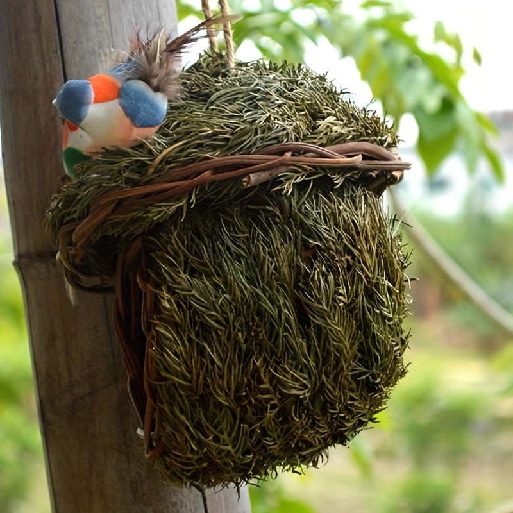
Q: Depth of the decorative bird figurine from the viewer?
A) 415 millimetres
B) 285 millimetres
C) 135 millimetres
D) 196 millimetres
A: A) 415 millimetres
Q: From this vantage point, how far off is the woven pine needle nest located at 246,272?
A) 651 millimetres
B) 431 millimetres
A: B) 431 millimetres
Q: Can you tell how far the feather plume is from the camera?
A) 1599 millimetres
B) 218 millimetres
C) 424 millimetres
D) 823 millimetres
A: C) 424 millimetres
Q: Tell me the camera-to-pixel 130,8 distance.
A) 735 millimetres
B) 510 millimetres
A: B) 510 millimetres
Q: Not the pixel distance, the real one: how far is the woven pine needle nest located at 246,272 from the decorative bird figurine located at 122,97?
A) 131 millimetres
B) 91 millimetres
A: B) 91 millimetres
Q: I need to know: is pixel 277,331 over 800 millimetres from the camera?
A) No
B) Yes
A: A) No
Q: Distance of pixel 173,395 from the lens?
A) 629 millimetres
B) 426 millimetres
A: B) 426 millimetres
